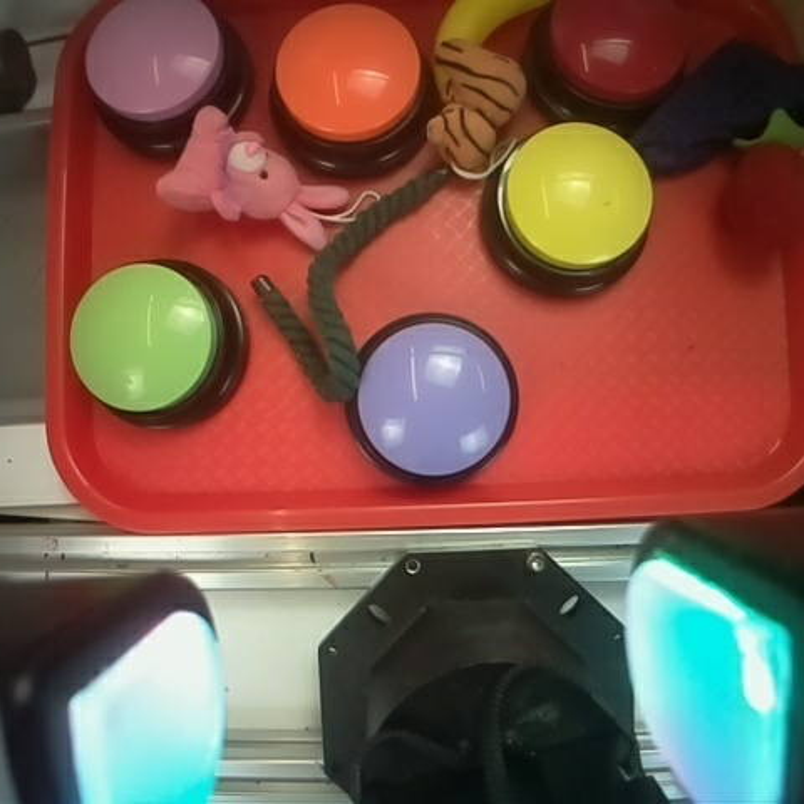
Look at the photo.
1. Tell me the distance from the camera to the striped orange tiger plush located at (483,82). Answer in mm. Roughly is fine. Return JSON.
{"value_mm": 258}
2. the yellow domed button, width
Answer in mm. Roughly is fine. Return JSON.
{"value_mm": 72}
3. Give me the range from the camera to the pink plush animal. Answer in mm. Roughly is fine. Return JSON.
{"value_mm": 268}
